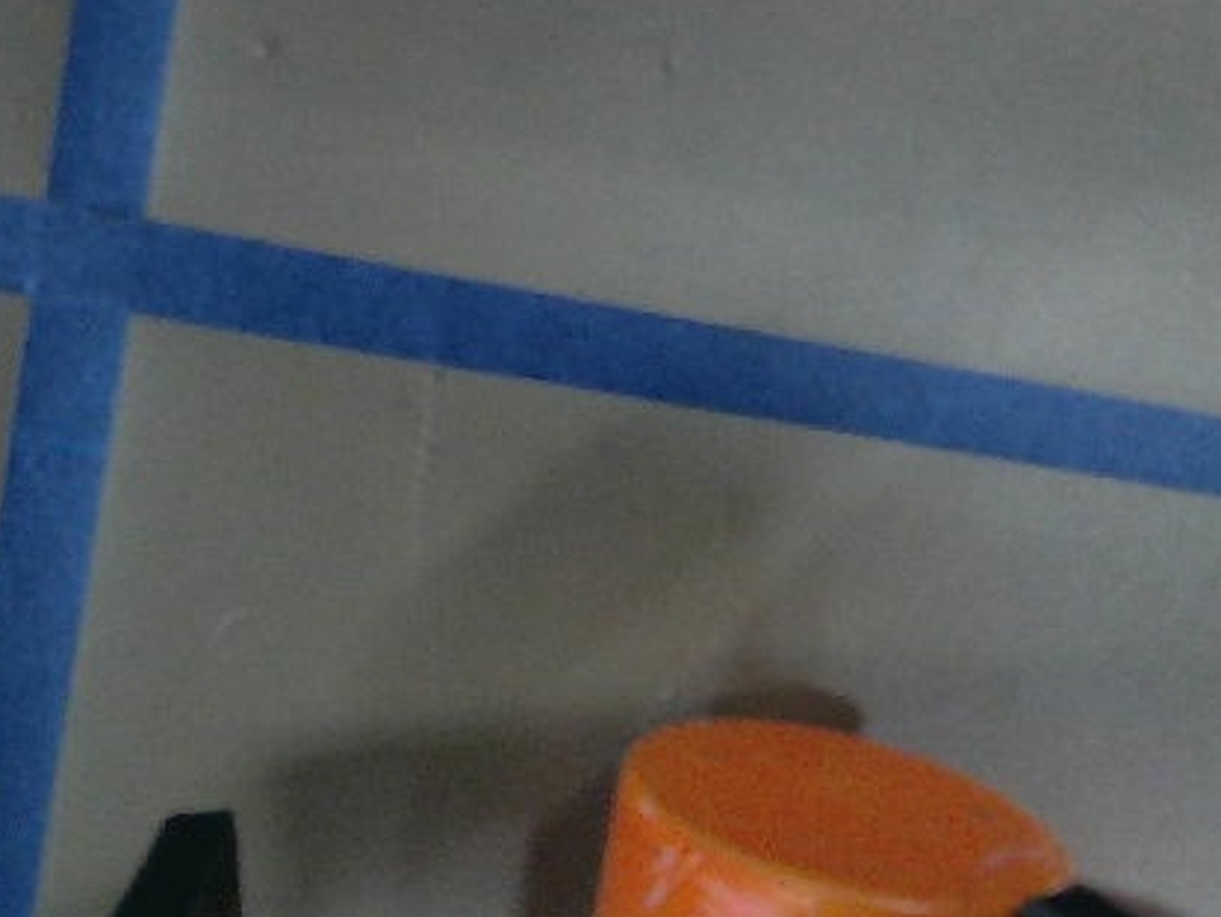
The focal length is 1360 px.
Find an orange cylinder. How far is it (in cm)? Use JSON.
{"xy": [815, 888], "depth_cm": 12.4}
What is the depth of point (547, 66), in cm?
15.0
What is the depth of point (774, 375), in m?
0.161
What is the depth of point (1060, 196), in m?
0.166
